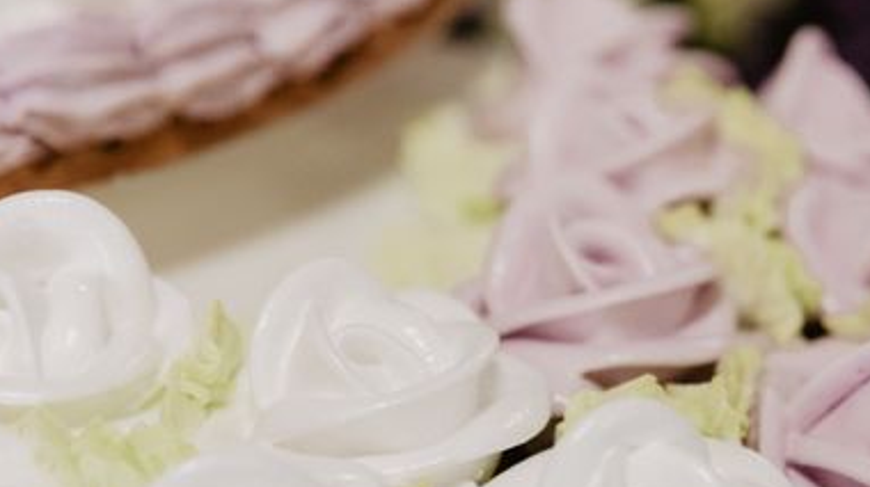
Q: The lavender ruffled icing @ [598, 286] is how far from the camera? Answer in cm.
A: 37.0
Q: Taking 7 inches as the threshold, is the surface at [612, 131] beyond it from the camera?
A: yes
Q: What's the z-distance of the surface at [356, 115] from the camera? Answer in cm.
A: 47.2
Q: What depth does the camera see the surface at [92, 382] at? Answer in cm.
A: 33.3
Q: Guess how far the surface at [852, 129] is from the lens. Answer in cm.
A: 42.3
